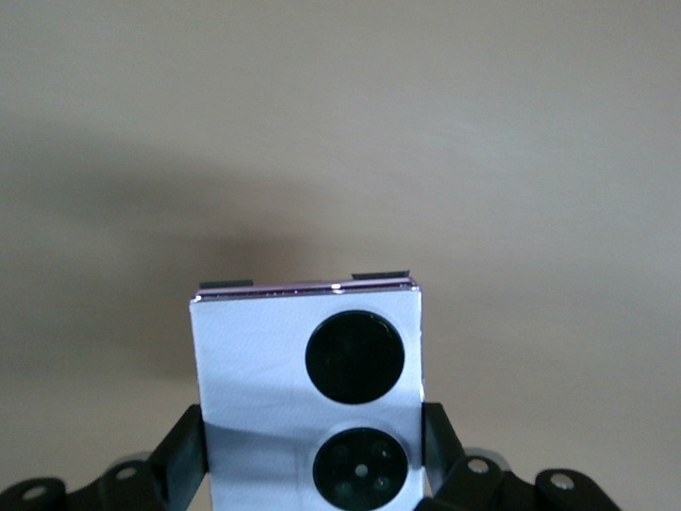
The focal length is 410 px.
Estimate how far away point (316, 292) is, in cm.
13.3
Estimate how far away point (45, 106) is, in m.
0.215
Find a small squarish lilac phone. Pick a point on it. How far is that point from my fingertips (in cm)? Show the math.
Where the fingertips would meet: pixel (317, 416), depth: about 16.4 cm
Small squarish lilac phone: pixel (310, 373), depth: about 13.3 cm
Forward = object depth - fingertip depth = 13.3 - 16.4 = -3.1 cm
Right of the fingertips: about 0.0 cm
Down from the fingertips: about -2.6 cm
Distance = sqrt(forward^2 + right^2 + down^2) = sqrt((-3.1)^2 + 0.0^2 + (-2.6)^2) = 4.0 cm
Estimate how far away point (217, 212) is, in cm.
23.8
